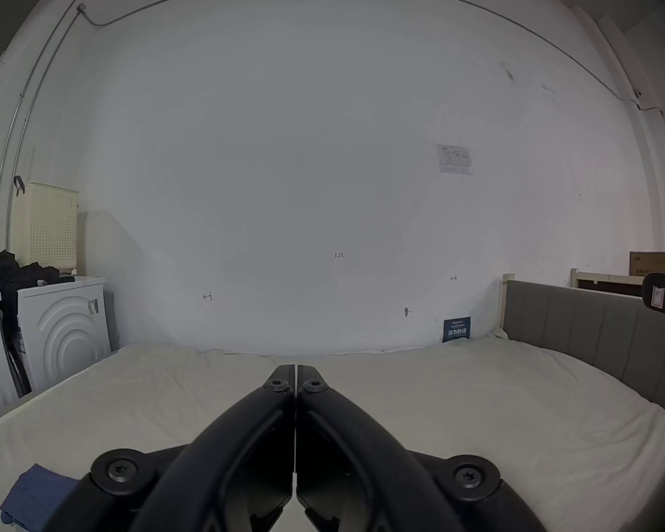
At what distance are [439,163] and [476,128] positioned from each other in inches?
16.12

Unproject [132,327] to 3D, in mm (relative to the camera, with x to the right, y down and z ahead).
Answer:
(-1105, 368, 1098)

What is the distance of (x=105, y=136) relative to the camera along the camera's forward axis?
101.6 centimetres

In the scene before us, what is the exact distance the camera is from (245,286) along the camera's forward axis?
115.3cm

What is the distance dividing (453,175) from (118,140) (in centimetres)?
198.4

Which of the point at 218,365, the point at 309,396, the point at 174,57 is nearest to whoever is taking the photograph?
the point at 309,396

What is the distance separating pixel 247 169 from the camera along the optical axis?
1.130 m

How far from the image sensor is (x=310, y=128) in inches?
45.30

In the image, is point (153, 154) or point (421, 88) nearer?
point (153, 154)

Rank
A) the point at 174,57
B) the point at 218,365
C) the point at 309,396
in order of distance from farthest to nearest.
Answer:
1. the point at 174,57
2. the point at 218,365
3. the point at 309,396

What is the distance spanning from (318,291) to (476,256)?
2.908 feet

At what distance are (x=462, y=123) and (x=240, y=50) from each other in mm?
1397

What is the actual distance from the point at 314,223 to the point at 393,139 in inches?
24.18

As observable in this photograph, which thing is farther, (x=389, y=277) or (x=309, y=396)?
(x=389, y=277)

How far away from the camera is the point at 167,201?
3.591 ft

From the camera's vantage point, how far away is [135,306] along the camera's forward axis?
109.7 cm

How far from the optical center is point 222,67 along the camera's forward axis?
107.4cm

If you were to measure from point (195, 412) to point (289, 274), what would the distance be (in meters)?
0.734

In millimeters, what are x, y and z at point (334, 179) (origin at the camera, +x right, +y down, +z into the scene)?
(14, -417, 1175)

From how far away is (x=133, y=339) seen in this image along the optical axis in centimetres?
110.0

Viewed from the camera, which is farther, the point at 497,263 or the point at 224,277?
the point at 497,263

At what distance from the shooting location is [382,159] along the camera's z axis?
1.194 m

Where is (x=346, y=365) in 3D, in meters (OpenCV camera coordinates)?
(0.064, 0.415, 1.015)
